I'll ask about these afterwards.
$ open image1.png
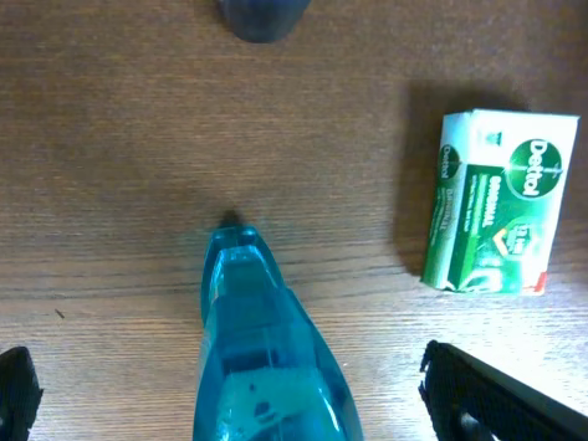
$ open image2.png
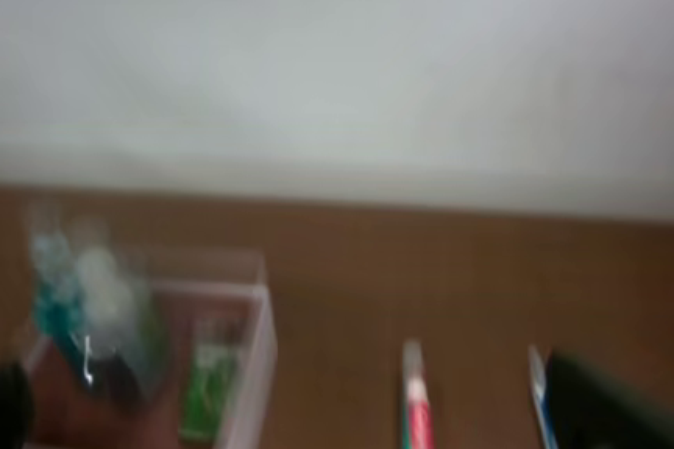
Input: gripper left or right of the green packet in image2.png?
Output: right
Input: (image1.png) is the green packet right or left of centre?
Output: right
